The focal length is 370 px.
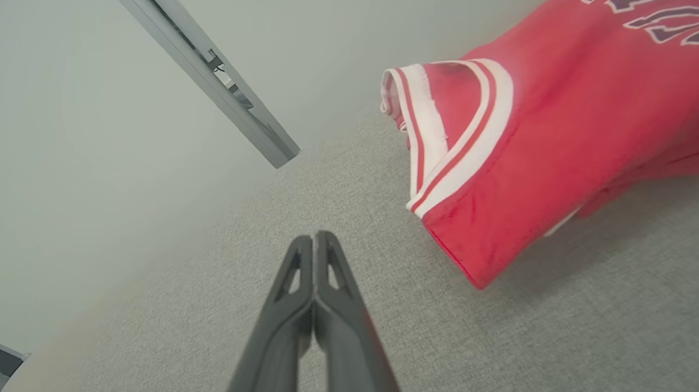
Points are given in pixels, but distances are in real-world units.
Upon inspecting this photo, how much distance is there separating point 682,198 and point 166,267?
0.493 metres

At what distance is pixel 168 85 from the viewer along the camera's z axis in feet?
2.201

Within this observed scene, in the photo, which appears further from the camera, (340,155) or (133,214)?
(133,214)

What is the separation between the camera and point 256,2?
2.060ft

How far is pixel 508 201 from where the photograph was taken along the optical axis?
184mm

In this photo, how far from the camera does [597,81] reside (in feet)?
0.660

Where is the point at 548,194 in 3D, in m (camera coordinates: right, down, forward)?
(0.090, 0.000, 0.177)

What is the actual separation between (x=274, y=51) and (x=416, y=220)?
0.530 meters

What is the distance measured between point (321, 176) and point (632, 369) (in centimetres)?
28.6

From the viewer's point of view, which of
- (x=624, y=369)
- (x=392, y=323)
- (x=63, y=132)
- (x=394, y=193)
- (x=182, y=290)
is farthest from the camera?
(x=63, y=132)

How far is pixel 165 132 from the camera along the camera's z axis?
71.3 centimetres

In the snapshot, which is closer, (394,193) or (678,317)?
(678,317)

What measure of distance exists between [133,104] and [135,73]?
0.061m

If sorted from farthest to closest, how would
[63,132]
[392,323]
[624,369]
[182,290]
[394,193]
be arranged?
[63,132] > [182,290] > [394,193] > [392,323] > [624,369]

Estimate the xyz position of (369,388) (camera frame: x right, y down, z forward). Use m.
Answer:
(0.003, 0.033, 0.061)

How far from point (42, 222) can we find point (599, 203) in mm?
1000

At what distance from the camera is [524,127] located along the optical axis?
8.06 inches

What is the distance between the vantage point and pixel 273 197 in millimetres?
418

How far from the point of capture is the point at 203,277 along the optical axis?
37.3 cm

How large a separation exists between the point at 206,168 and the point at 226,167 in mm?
43

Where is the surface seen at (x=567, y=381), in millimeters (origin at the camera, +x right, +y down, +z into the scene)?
(92, 79, 161)

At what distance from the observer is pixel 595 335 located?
6.55 inches

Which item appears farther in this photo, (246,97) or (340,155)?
(246,97)
